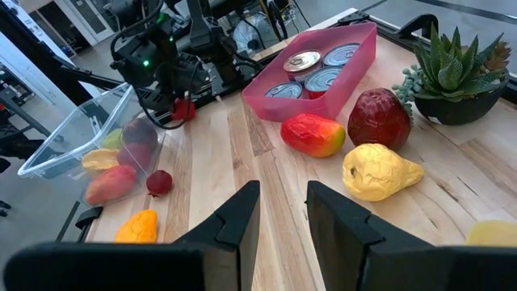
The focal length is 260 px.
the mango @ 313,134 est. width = 6 cm
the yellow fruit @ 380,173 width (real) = 7 cm
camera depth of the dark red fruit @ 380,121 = 33 cm
